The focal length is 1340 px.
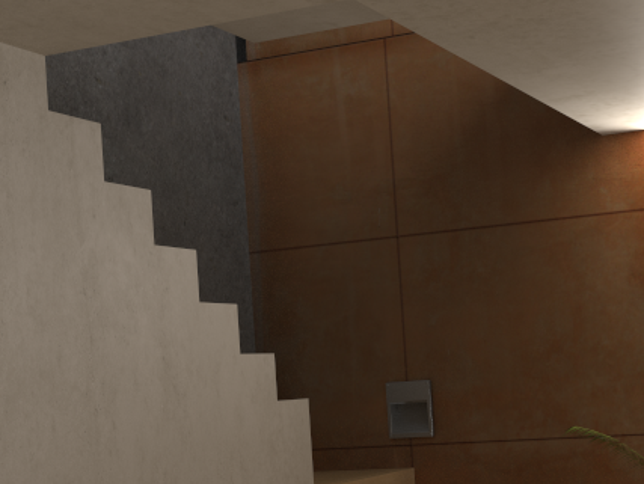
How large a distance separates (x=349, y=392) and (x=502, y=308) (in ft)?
2.84

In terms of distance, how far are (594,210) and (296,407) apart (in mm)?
1643

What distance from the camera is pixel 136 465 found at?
4215mm

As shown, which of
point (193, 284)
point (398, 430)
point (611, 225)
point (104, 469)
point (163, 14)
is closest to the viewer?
point (163, 14)

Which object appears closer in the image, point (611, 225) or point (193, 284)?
point (193, 284)

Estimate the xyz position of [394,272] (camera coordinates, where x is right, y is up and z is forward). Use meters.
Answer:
(0.34, -0.14, 6.24)

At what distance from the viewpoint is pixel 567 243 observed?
586cm

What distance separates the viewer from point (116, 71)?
5782 millimetres

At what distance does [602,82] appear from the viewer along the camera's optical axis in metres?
4.76

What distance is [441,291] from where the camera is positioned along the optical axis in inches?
241

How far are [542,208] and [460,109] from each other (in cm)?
61

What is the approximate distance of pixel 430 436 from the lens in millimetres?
6075

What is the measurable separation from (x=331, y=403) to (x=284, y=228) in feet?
2.87

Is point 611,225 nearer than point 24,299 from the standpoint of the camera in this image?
No

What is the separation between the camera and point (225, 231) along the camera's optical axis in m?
6.42

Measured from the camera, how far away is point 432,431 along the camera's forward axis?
6073 mm

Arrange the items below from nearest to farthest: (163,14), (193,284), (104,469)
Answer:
(163,14) → (104,469) → (193,284)

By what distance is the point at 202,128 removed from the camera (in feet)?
20.8

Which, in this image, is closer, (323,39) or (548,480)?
(548,480)

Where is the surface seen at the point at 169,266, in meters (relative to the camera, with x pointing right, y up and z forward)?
(-0.50, -0.08, 4.51)

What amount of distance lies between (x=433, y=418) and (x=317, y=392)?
61 centimetres

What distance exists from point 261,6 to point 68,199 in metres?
0.88

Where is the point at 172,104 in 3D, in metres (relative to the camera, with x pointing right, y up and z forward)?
(-0.66, 0.61, 6.14)
